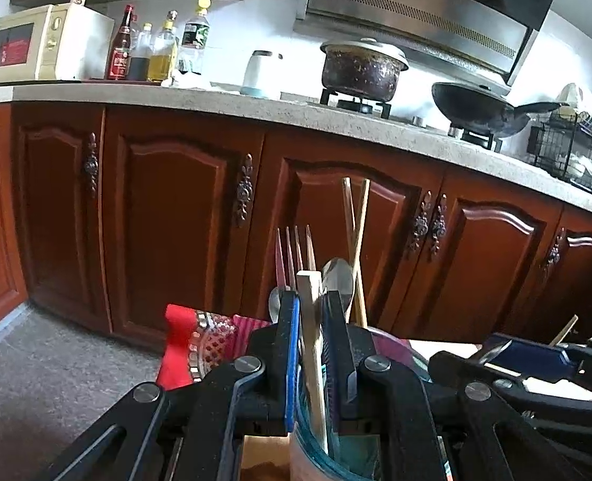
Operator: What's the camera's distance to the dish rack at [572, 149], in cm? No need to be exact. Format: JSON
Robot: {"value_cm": 97}
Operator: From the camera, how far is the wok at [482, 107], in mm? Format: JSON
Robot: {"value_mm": 747}
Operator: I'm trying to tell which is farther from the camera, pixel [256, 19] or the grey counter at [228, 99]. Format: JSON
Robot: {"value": "pixel [256, 19]"}
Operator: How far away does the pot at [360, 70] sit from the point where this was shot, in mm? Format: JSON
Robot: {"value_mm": 736}
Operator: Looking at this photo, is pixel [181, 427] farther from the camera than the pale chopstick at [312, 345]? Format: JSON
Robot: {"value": false}
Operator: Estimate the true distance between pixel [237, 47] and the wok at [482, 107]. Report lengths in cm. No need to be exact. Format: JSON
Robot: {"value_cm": 89}
